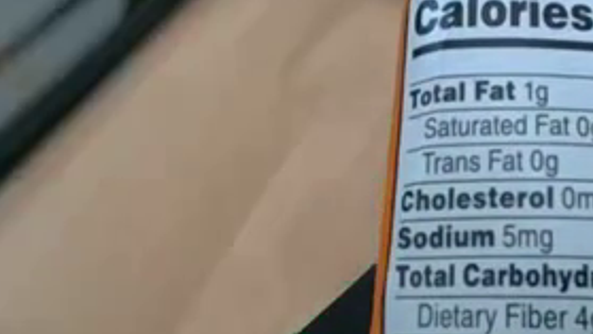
[request] Find the depth of pixel x=160, y=286. Roughly is fine. Reply in plain English.
[reply] That's 41 cm.
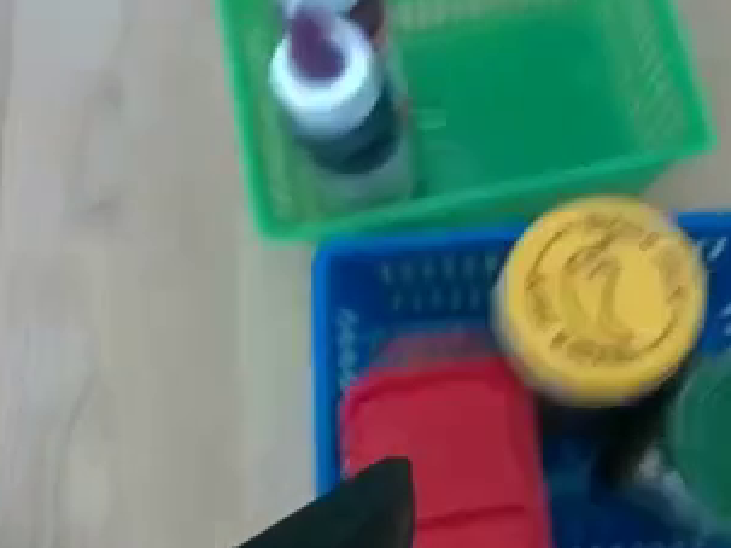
[request] Find the depth of pixel x=363, y=218. Roughly is fine. Reply in plain English.
[reply] That's 25 cm.
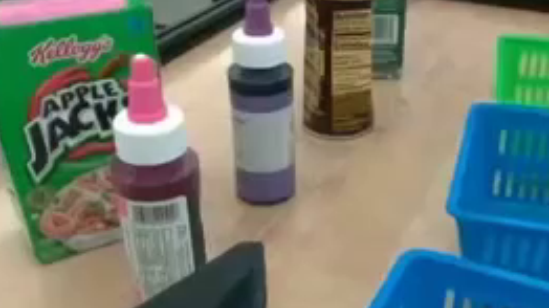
[request] Find the depth of pixel x=524, y=304. Roughly is fine. Reply in plain English.
[reply] That's 24 cm.
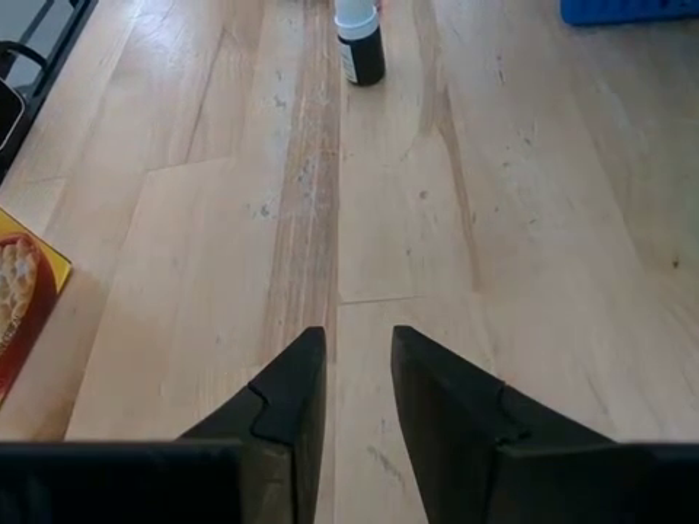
[request] Find the depth of pixel x=175, y=83. Roughly is fine. Reply in plain English.
[reply] That's 25 cm.
